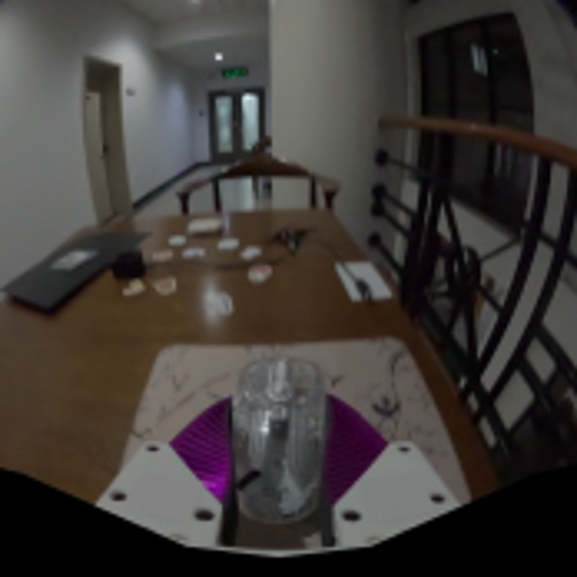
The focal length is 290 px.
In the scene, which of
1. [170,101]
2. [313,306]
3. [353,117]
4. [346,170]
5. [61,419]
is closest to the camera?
[61,419]

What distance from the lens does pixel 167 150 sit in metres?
4.528

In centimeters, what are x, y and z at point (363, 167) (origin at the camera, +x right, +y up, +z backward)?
(40.0, 64.4, -141.7)

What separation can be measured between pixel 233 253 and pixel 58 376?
344 millimetres

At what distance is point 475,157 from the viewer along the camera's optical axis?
3190 mm

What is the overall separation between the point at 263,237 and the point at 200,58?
234.02 inches

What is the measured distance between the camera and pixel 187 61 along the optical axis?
13.800 feet

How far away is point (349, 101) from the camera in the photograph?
1.237 m

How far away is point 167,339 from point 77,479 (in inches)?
7.38

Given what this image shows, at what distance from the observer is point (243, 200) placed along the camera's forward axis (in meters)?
3.993

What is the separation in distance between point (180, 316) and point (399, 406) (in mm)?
265

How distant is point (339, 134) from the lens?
1347mm

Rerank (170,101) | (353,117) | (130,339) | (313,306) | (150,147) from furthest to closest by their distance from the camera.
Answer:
(170,101)
(150,147)
(353,117)
(313,306)
(130,339)

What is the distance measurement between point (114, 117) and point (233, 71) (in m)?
3.946

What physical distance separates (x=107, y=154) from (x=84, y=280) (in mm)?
3640

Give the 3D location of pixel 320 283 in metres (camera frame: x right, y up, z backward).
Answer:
(0.044, 0.007, -0.406)

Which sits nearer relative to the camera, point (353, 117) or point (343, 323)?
point (343, 323)

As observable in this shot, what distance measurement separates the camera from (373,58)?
43.05 inches

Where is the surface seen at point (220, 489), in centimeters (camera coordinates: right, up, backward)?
(-2.1, -6.5, -7.5)

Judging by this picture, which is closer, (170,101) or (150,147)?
(150,147)

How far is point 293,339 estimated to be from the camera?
0.305m

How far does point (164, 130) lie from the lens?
13.870 ft
